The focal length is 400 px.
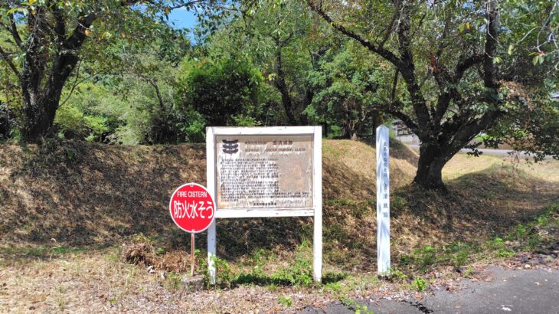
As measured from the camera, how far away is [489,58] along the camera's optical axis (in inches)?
331

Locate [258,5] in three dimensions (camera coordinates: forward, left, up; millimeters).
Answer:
(7945, 421, 3025)

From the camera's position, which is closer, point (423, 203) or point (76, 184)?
point (76, 184)

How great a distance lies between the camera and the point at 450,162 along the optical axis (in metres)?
23.8

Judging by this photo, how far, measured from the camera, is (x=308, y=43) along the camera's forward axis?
11.5 meters

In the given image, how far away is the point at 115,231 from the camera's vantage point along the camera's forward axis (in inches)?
308

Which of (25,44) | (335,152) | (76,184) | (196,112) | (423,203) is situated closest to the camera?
(25,44)

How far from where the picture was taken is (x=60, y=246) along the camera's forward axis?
6.75 metres

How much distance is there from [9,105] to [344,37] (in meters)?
8.57

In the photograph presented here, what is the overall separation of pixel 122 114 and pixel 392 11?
11369 millimetres

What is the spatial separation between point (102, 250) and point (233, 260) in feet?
6.86

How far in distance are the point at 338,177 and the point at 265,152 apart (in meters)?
8.32

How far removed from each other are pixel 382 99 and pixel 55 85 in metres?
9.83

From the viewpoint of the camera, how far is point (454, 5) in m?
8.07

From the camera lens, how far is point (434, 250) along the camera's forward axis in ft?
25.2

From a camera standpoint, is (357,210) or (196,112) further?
(196,112)

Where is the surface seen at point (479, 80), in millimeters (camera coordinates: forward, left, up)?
(10523, -5305, 2039)

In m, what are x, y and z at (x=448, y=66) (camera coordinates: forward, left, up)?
(10.27, -4.37, 2.35)

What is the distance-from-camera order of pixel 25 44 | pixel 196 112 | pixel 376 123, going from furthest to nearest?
pixel 376 123 → pixel 196 112 → pixel 25 44

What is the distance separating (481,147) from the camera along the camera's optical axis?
29594mm

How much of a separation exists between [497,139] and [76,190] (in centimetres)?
1106

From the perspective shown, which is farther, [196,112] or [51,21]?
[196,112]

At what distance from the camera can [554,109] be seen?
33.6 feet
